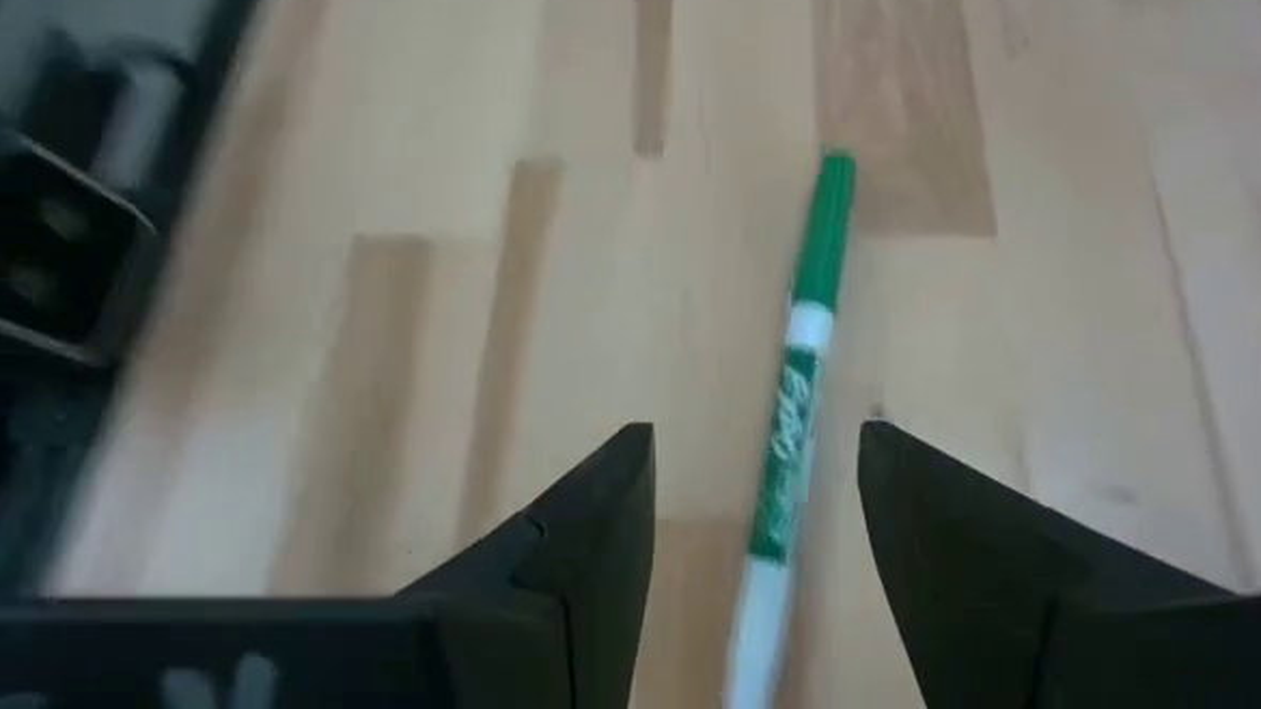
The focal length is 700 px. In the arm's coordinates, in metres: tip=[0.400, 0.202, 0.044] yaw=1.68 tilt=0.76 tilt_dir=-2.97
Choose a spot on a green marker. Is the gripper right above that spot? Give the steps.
Green marker: pixel (792, 434)
Going straight down, the gripper lands at: (753, 500)
Gap right in the picture ≈ 0.010 m
Gap up in the picture ≈ 0.015 m
Picture right, in the arm's axes = (cos(yaw), sin(yaw)) = (cos(1.68), sin(1.68)) = (-0.109, 0.994)
Picture up, in the arm's axes = (-sin(yaw), cos(yaw)) = (-0.994, -0.109)
Move = gap right × picture right + gap up × picture up = 0.010 × (-0.109, 0.994) + 0.015 × (-0.994, -0.109) = (-0.016, 0.008) m
Goal = tip + move = (0.400, 0.202) + (-0.016, 0.008) = (0.384, 0.210) m
Distance to move = √((-0.016)² + 0.008²) = 0.018 m
Lined up (within 0.02 m)? 0.018 < 0.02, so yes
